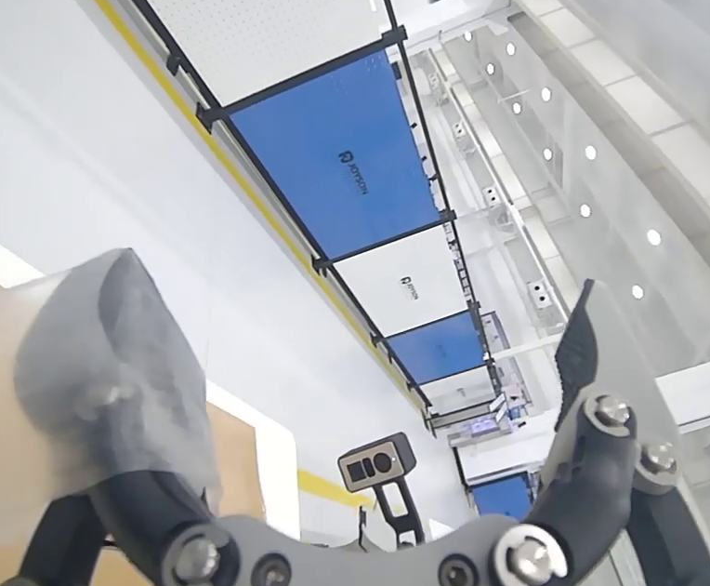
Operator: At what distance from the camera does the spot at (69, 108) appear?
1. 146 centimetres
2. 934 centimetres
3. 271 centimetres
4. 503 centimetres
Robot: 1
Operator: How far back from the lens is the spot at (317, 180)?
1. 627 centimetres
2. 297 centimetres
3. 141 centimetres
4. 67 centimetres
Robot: 2
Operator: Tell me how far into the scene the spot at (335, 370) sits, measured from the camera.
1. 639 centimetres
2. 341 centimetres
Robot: 2
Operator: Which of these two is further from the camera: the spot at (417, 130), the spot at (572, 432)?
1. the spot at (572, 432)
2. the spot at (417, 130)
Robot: 2
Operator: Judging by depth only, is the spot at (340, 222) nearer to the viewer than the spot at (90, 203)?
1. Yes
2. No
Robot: 2
